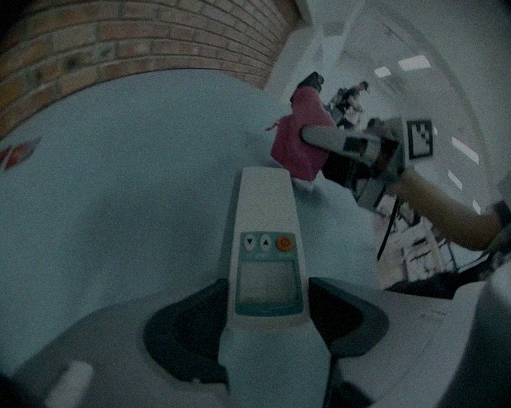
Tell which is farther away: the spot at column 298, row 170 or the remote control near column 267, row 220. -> The spot at column 298, row 170
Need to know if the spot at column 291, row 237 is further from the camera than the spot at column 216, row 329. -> Yes
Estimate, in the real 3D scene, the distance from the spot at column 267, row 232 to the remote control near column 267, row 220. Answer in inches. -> Roughly 0.4 inches
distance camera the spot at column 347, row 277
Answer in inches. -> Roughly 5.7 inches
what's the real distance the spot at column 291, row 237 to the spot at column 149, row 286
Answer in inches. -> Roughly 4.2 inches
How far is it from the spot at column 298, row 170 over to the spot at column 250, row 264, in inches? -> Roughly 5.6 inches
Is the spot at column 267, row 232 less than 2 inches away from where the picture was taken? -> No
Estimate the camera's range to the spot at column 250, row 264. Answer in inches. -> Roughly 3.5 inches
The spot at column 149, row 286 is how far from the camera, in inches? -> Roughly 2.9 inches
